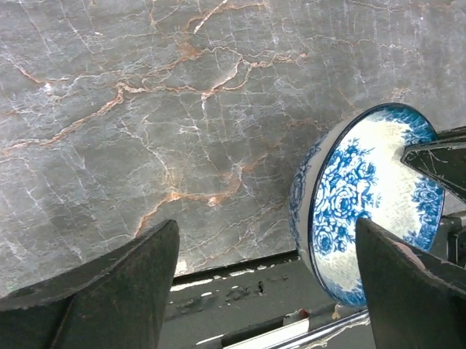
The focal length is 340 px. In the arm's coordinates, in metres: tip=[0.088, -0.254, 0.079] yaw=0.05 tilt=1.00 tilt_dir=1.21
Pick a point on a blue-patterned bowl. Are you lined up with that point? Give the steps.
Blue-patterned bowl: at (355, 182)
Where the gripper would land, going straight down: (205, 217)
Gap right in the picture ~ 0.100 m
Gap up in the picture ~ 0.022 m
Picture right, in the arm's axes = (cos(yaw), sin(yaw)) = (cos(0.05), sin(0.05)) = (0.999, 0.050)
Picture up, in the arm's axes = (-sin(yaw), cos(yaw)) = (-0.050, 0.999)
Move = gap right * picture right + gap up * picture up = 0.100 * (0.999, 0.050) + 0.022 * (-0.050, 0.999) = (0.099, 0.027) m
Goal = tip + move = (0.088, -0.254) + (0.099, 0.027) = (0.187, -0.227) m
Distance to move = sqrt(0.099**2 + 0.027**2) = 0.103 m
Lined up (within 0.02 m)? 0.103 >= 0.02, so no
